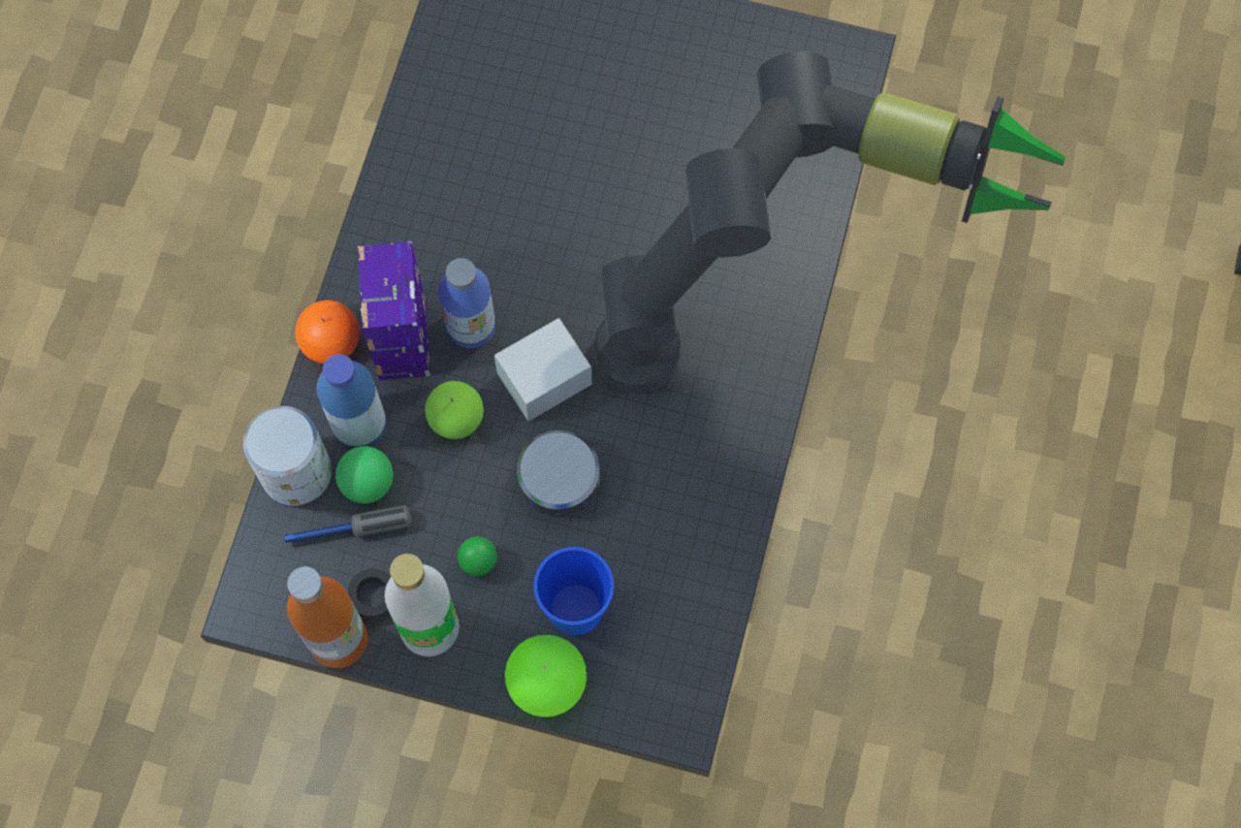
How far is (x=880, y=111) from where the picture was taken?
1.82m

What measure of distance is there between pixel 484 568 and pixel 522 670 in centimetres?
12.6

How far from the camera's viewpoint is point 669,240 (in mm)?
1843

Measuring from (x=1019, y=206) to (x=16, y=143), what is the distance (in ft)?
6.00

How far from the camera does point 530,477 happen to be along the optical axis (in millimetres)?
2043

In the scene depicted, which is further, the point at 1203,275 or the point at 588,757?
the point at 1203,275

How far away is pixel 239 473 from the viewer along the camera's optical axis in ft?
9.58

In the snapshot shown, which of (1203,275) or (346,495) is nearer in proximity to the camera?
(346,495)

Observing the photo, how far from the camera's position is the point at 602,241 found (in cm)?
216.7

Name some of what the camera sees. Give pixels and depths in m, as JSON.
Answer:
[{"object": "box", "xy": [543, 369], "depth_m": 2.059}]

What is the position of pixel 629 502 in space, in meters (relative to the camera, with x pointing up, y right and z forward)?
(-0.092, 0.010, 2.070)

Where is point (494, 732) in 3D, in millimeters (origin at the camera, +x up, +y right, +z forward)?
(-447, -176, 2797)

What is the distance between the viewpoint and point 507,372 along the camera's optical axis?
2058mm

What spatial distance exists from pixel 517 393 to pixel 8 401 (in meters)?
1.20

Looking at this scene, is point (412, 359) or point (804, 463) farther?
point (804, 463)

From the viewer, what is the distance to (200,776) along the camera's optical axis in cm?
277.7

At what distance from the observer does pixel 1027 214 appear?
3059 millimetres

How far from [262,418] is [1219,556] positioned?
1531 mm
